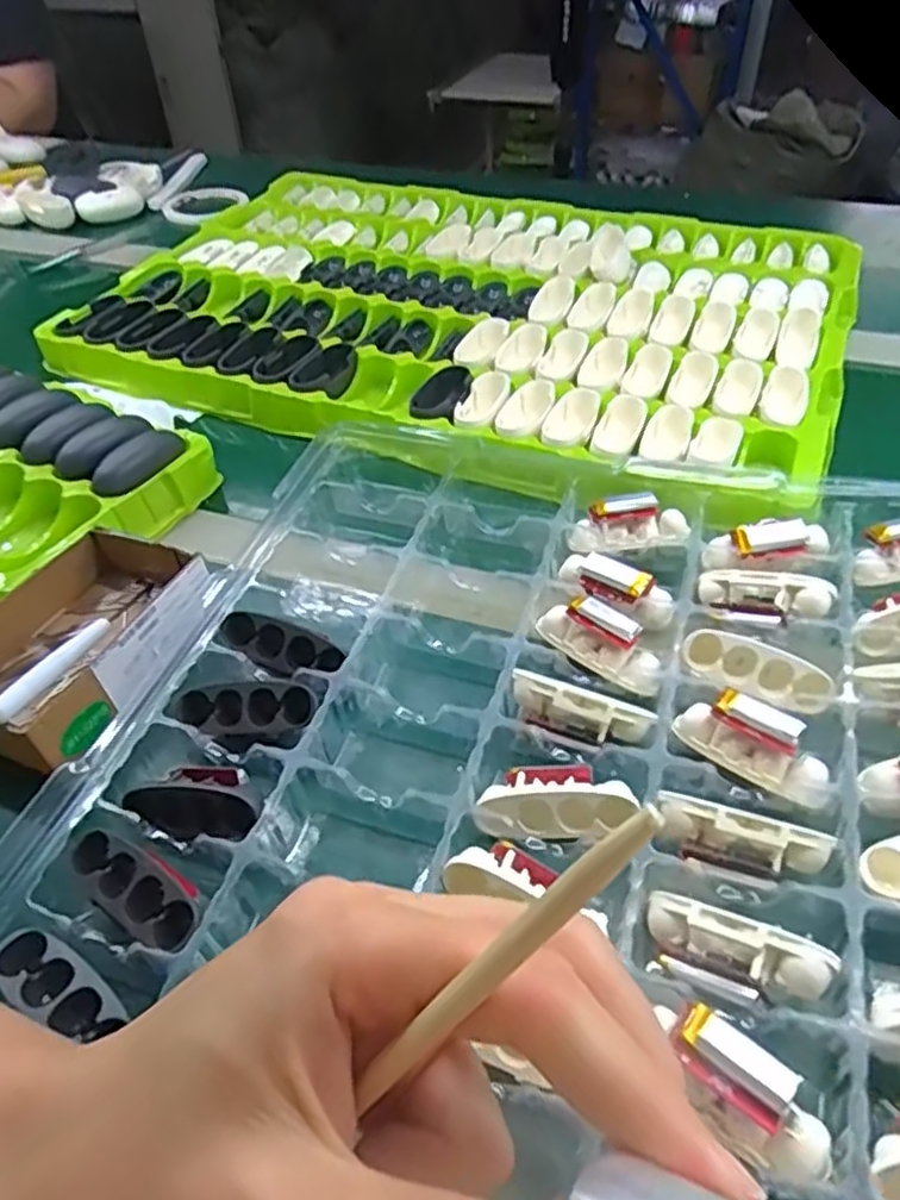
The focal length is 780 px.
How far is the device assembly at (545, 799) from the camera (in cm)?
31.6
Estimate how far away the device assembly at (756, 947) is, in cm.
26.5
